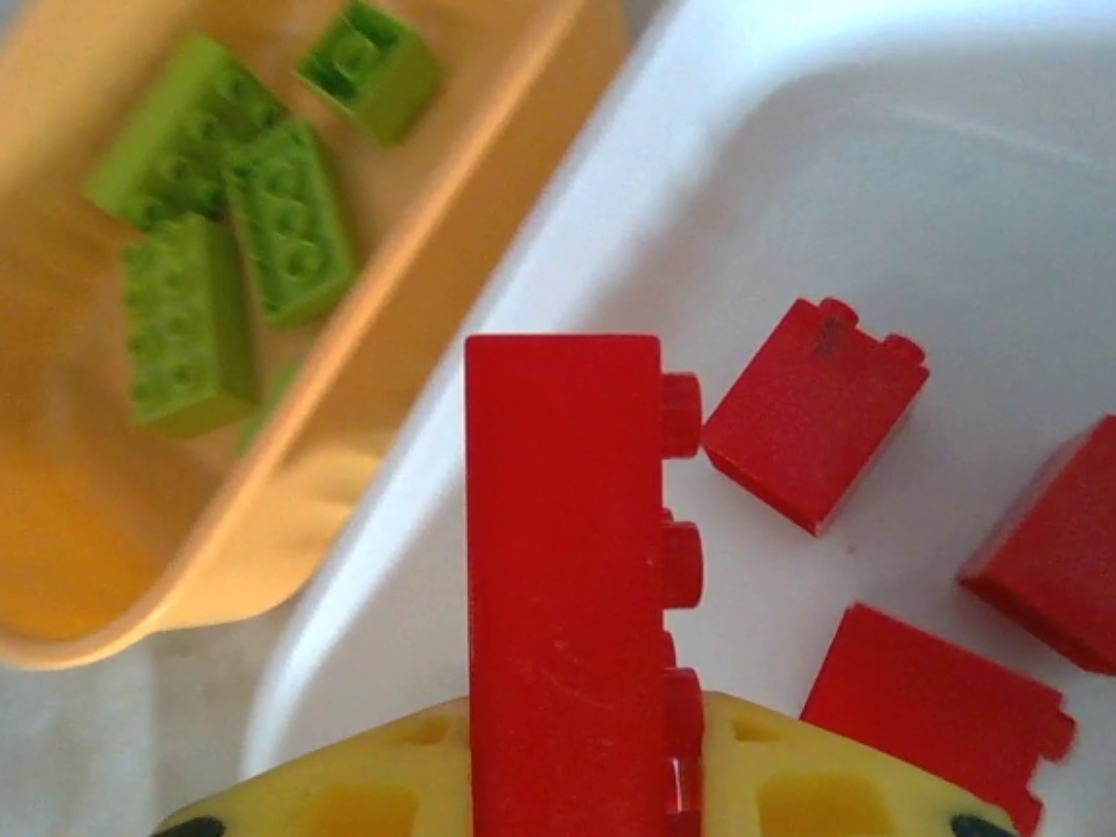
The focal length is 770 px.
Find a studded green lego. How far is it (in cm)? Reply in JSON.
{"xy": [193, 363], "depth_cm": 22.4}
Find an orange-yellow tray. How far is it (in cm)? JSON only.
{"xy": [98, 532], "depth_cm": 23.8}
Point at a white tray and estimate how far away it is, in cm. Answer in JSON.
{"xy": [945, 152], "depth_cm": 18.9}
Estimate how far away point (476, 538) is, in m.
0.074
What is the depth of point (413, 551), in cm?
16.5
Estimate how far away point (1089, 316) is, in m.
0.172
